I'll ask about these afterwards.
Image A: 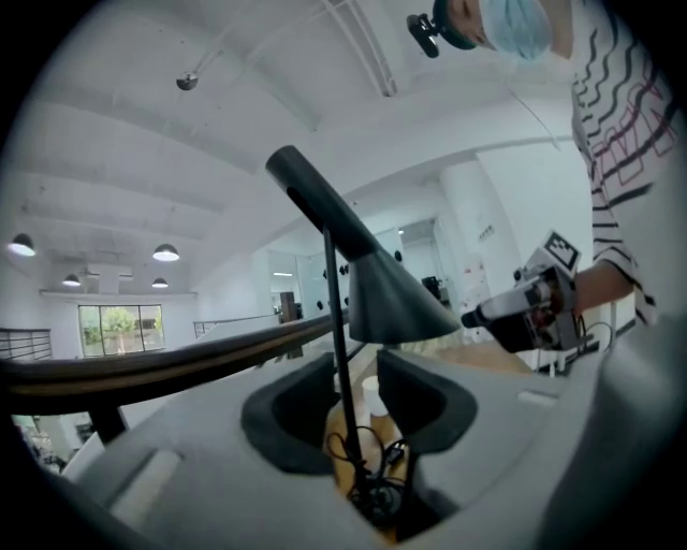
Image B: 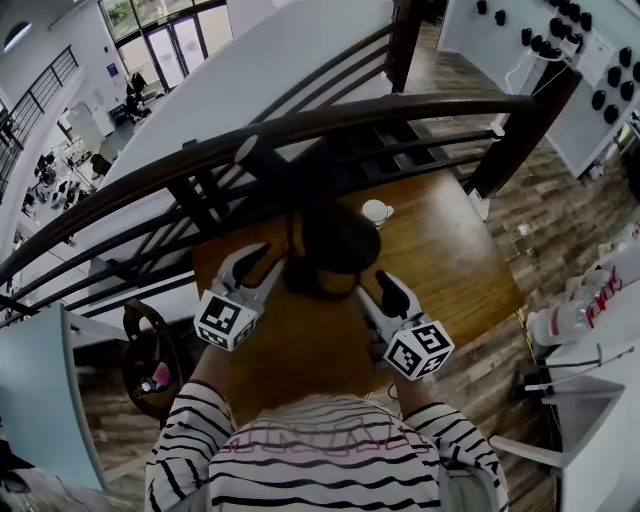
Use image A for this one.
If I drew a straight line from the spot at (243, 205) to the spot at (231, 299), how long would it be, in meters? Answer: ~2.13 m
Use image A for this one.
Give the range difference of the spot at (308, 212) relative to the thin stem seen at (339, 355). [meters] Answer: ~0.03 m
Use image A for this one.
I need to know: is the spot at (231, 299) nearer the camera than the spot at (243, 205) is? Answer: No
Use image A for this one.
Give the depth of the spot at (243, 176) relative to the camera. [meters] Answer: ~2.64 m
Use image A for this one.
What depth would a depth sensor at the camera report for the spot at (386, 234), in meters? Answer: ~3.59 m
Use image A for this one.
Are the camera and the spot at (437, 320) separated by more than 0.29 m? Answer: No
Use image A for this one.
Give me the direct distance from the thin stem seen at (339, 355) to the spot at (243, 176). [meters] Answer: ~3.83 m
